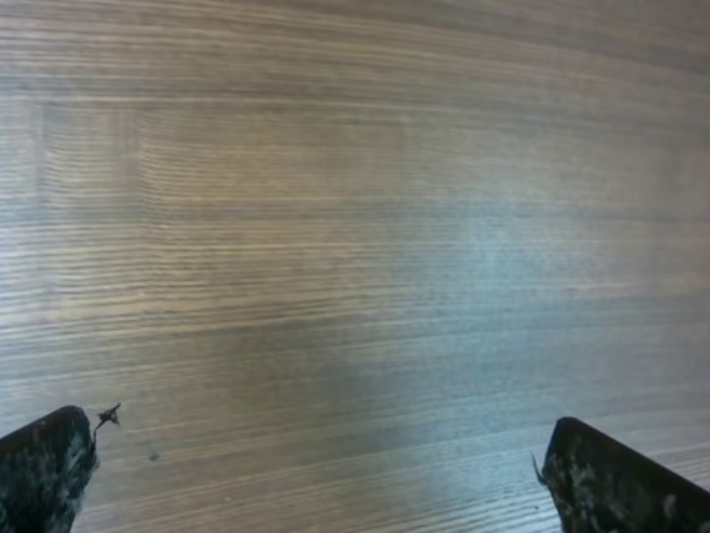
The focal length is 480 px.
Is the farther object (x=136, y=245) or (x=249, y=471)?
(x=249, y=471)

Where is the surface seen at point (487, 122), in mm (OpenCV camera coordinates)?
(75, -82, 278)

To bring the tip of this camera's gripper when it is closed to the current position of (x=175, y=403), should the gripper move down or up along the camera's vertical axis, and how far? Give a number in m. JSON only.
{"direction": "down", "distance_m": 0.032}

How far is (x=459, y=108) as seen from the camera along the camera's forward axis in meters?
0.270

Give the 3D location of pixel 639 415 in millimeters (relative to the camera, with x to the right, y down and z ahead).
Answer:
(202, 105, 350)

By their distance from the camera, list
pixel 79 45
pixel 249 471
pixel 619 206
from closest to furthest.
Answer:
pixel 79 45 < pixel 249 471 < pixel 619 206

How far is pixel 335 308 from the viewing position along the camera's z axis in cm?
25.2

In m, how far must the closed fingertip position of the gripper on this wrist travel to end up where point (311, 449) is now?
0.173

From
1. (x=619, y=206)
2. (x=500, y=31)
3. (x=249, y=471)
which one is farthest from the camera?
(x=619, y=206)

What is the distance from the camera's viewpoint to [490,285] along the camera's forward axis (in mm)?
289

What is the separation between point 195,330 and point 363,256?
9.3 cm

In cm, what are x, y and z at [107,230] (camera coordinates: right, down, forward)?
(-11.1, -1.6, 20.7)

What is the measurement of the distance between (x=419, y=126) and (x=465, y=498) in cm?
22.3

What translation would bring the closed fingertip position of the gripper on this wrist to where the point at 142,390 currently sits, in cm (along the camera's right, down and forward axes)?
(-9.3, 2.4, 12.4)

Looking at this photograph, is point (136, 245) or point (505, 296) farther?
point (505, 296)

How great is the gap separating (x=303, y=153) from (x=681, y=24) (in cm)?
27.7

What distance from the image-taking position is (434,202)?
10.60 inches

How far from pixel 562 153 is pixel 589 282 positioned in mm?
85

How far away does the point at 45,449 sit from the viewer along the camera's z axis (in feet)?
0.252

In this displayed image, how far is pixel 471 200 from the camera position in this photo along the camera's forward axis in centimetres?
27.8

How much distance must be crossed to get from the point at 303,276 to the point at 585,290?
0.190 meters

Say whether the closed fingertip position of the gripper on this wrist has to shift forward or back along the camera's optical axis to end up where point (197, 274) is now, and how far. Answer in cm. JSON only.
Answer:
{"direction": "forward", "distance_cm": 12.9}

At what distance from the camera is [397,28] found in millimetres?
251

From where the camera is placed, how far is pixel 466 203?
27.7 centimetres

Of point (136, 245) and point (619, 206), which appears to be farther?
point (619, 206)

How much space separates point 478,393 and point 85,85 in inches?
10.34

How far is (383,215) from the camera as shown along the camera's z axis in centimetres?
25.8
